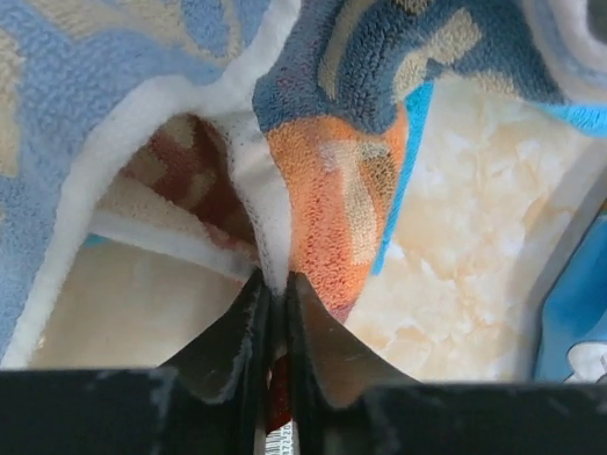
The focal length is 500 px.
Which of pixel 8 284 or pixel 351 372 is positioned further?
pixel 8 284

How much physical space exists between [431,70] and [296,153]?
4.1 centimetres

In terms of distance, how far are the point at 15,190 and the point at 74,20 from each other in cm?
3.8

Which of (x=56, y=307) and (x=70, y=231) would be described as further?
(x=56, y=307)

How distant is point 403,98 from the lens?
0.143 metres

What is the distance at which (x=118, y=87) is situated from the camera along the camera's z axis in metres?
0.097

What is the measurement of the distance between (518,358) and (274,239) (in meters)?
0.138

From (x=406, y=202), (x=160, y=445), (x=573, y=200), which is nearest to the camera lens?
(x=160, y=445)

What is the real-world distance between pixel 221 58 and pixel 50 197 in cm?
4.8

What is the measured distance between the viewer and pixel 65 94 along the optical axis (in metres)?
0.093

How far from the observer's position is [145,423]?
31 mm

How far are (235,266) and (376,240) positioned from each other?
0.043 metres

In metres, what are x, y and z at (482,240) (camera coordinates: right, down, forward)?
(0.070, 0.005, 0.201)

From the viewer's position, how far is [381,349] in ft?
0.617

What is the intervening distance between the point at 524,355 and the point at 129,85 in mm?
193

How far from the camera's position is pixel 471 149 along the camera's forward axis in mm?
195

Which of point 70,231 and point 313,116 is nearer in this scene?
point 70,231

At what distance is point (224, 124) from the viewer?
126 millimetres

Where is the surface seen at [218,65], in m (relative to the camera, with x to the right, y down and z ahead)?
(-0.019, -0.036, 0.111)

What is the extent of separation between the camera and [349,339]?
0.312 feet

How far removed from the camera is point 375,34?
125 mm

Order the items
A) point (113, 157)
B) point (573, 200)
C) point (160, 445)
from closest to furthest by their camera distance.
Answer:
point (160, 445), point (113, 157), point (573, 200)

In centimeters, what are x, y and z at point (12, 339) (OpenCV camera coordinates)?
(-7.2, 2.8, 11.9)
